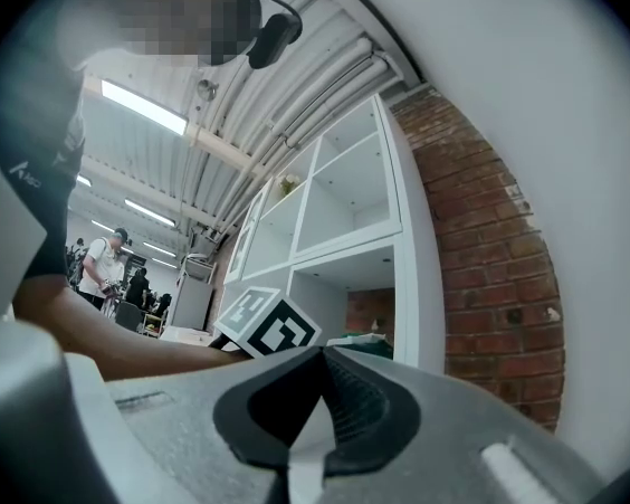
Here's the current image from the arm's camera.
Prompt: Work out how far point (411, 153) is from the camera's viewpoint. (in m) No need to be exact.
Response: 0.6

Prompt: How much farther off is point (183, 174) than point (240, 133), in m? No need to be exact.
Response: 0.6

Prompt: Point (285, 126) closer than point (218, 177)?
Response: Yes

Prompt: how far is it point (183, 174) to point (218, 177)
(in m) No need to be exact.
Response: 0.7

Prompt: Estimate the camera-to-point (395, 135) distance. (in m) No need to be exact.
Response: 0.4

